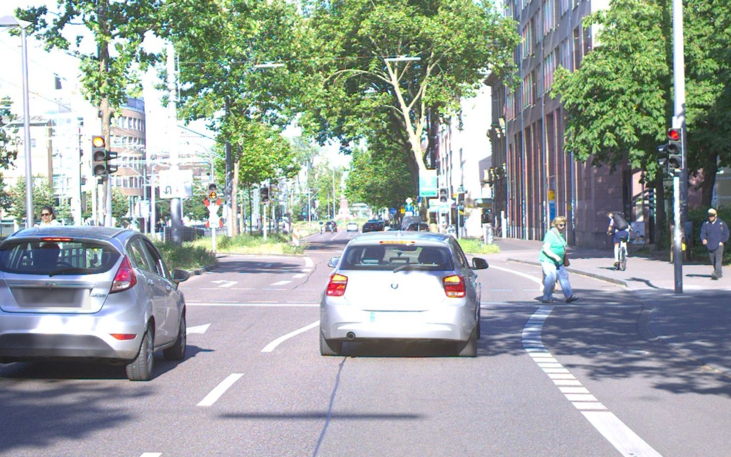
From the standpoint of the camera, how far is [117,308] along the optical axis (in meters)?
15.6

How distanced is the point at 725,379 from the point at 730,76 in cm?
3389

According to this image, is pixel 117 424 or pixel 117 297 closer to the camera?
pixel 117 424

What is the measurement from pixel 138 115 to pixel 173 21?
2.91 meters

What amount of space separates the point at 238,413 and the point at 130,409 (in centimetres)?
92

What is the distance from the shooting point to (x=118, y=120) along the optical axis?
42.5 m

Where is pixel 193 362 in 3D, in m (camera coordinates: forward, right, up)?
(18.59, -1.84, -1.43)

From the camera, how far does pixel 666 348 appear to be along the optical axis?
20.7m

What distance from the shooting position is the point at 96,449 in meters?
11.7

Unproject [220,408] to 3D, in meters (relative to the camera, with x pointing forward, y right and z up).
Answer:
(14.18, -1.18, -1.46)

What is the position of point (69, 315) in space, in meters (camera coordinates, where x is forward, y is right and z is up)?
(15.56, -2.65, -0.77)

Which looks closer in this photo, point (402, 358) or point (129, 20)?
point (402, 358)

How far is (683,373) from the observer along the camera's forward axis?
17868mm

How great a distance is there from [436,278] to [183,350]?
283 cm

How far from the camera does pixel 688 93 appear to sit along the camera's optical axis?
183 feet

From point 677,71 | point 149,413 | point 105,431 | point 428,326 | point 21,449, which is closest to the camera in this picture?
point 21,449

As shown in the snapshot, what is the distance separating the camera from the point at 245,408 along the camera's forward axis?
14.3m

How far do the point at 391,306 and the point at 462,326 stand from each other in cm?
80

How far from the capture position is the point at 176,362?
60.6 ft

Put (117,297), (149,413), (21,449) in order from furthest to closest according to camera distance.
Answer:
(117,297)
(149,413)
(21,449)

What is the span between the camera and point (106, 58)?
4012 centimetres

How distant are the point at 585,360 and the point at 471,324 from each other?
154 cm
